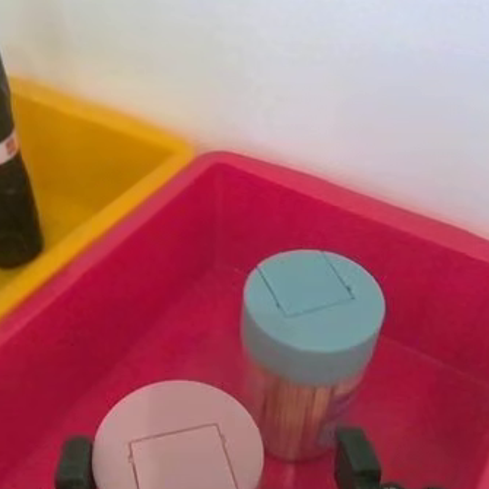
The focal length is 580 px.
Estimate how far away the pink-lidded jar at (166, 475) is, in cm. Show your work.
Physical size: about 4.6 cm
Edge pixels: (94, 475), (262, 475)
Size in the image = 262 - 94 = 168 px
Distance = focal length * physical size / size in the image = 580 * 4.6 / 168 = 15.9 cm
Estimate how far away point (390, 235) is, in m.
0.247
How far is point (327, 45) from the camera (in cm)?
23.6
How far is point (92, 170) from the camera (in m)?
0.332
